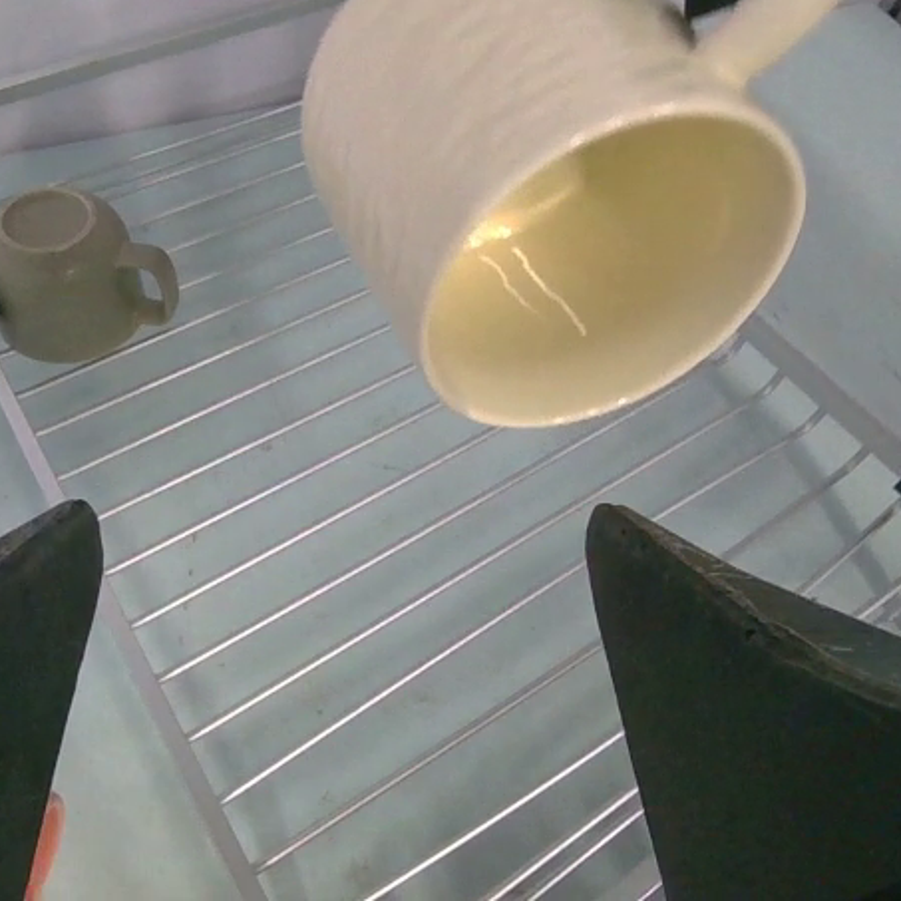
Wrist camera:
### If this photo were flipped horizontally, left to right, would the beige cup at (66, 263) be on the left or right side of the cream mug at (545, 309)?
right

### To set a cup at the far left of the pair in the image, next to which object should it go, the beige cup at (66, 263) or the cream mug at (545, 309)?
the beige cup

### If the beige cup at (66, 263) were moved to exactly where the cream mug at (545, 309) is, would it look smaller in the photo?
no

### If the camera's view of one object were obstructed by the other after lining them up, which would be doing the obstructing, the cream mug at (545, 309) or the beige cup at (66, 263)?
the cream mug

